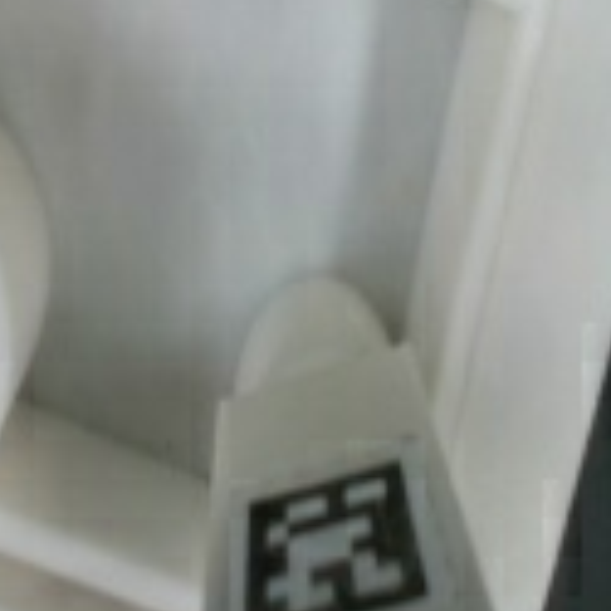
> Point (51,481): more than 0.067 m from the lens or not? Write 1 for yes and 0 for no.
1
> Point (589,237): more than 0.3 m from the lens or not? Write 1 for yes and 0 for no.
0
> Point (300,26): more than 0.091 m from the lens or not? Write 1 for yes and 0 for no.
1
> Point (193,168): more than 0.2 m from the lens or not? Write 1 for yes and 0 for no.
0
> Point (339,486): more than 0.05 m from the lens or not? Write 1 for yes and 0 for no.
1
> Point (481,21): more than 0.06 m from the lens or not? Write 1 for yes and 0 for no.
1
